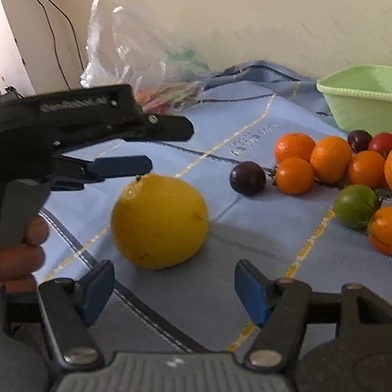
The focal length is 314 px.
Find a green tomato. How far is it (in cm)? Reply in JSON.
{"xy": [356, 205], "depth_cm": 17.3}
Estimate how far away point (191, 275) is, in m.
0.198
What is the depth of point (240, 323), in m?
0.155
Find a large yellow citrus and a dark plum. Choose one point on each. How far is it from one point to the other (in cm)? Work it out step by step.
Large yellow citrus: at (160, 221), depth ≈ 18.9 cm
Dark plum: at (248, 177), depth ≈ 24.5 cm
Offset in the image plane ≈ 7.4 cm
Depth offset = 24.5 - 18.9 = 5.6 cm
Total distance = √(offset in the image plane² + depth offset²) = √(7.4² + 5.6²) = 9.3 cm
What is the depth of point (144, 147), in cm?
40.4
